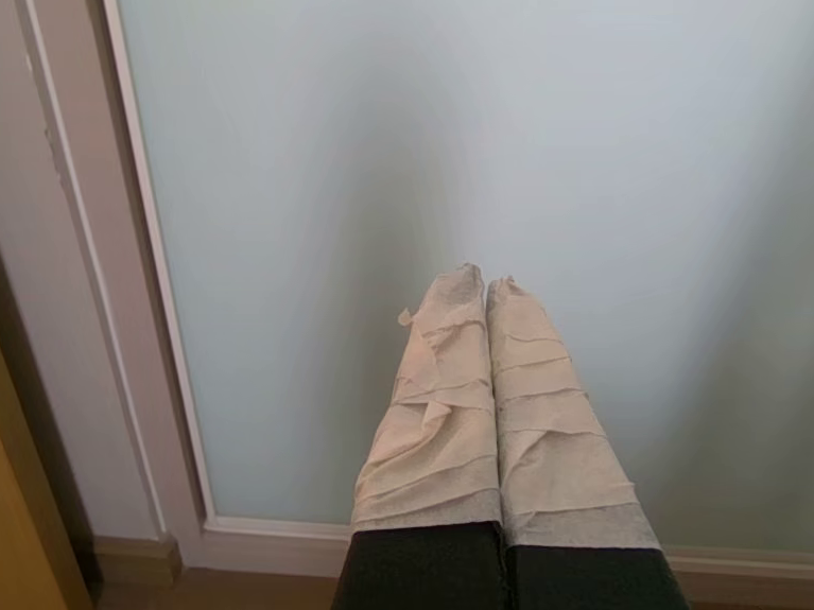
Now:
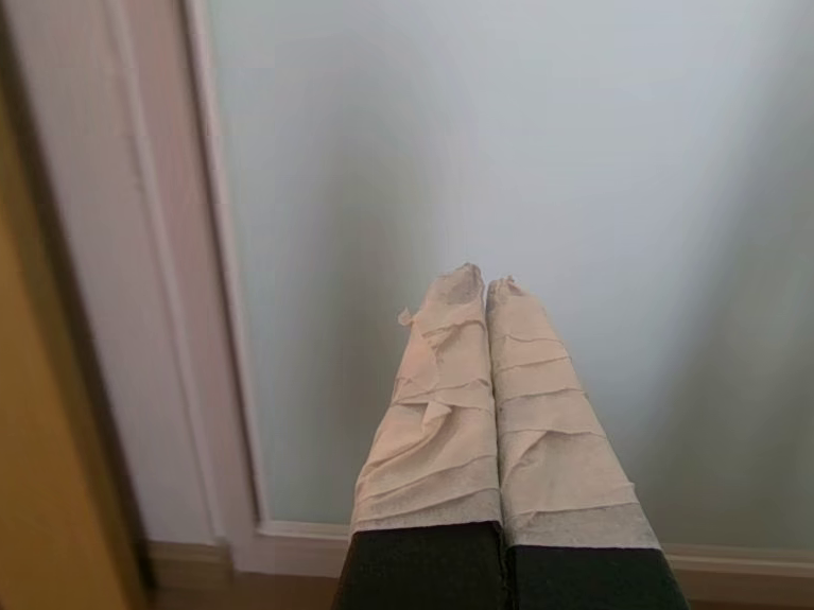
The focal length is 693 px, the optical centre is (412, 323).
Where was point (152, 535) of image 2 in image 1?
[95, 530]
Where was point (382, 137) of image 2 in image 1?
[297, 128]
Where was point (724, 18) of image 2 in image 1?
[632, 6]
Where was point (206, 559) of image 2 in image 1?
[151, 555]
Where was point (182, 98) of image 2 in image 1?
[98, 89]
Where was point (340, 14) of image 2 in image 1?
[247, 3]
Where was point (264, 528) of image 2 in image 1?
[210, 524]
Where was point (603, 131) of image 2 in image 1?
[518, 121]
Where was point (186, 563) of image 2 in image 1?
[130, 559]
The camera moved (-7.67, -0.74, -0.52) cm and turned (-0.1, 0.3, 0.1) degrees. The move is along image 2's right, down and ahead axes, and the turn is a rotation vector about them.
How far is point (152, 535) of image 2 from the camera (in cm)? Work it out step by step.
Same point in image 1: (95, 530)
Lens distortion: small
With the camera's turn undone = (95, 530) rotated by (0.1, -0.3, -0.1) degrees = (91, 530)
Parallax in x = 91 - 152 = -61 px
Pixels from centre = 91 - 412 = -321 px
Depth = (focal length * move right - pixels from centre * move ahead) / parallax = (693 * (-7.67) - (-321) * (-0.52)) / (-61) = (-5315.31 - 166.92) / (-61) = -5482.23 / (-61) = 89.9 cm
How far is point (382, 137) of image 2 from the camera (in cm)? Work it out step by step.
Same point in image 1: (297, 128)
Lens distortion: small
With the camera's turn undone = (297, 128) rotated by (0.1, -0.3, -0.1) degrees = (293, 127)
Parallax in x = 293 - 382 = -89 px
Pixels from centre = 293 - 412 = -119 px
Depth = (focal length * move right - pixels from centre * move ahead) / parallax = (693 * (-7.67) - (-119) * (-0.52)) / (-89) = (-5315.31 - 61.88) / (-89) = -5377.19 / (-89) = 60.4 cm
